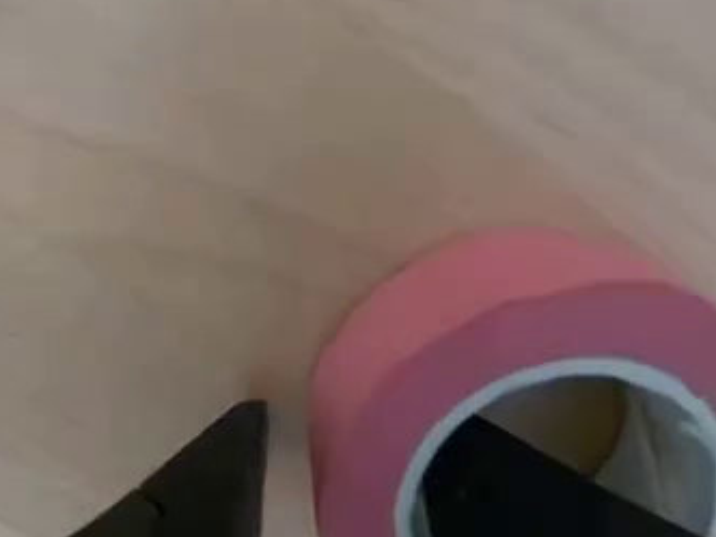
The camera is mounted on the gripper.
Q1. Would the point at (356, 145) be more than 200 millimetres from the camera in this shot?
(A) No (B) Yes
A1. A

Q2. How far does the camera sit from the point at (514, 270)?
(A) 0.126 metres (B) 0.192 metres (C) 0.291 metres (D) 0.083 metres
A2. D

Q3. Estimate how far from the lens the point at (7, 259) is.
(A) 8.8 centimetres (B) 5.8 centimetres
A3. A

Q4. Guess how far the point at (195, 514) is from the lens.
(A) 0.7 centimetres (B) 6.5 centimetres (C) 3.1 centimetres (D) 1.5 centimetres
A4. B

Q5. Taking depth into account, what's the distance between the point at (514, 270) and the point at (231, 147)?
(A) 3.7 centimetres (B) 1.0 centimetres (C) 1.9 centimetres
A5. A

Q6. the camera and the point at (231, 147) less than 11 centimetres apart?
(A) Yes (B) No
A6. A

